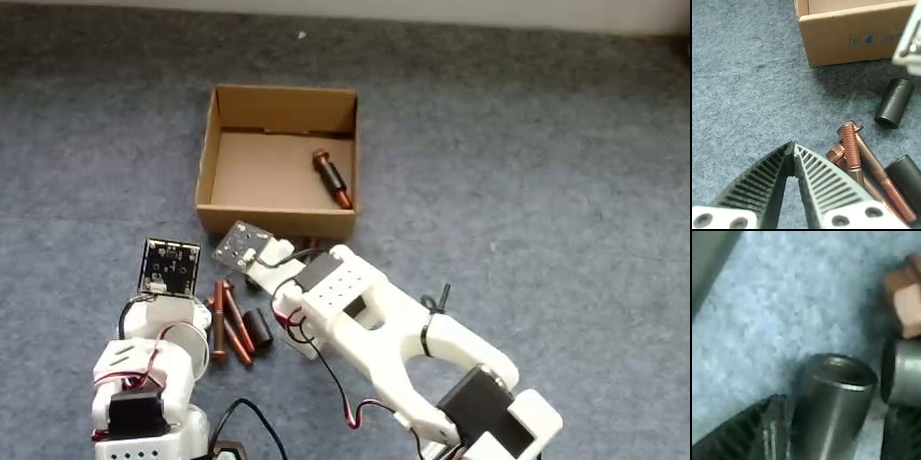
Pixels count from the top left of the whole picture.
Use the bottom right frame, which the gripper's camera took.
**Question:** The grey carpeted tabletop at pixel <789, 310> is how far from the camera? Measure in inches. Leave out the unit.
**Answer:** 4.6

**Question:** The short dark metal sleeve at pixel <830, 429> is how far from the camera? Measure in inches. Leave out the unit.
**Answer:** 4.3

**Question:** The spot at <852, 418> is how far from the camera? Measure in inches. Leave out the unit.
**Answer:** 4.3

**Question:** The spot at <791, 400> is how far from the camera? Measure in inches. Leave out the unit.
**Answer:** 4.9

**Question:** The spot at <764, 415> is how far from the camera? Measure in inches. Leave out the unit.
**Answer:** 4.3

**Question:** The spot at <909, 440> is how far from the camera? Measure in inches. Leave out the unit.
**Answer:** 4.1

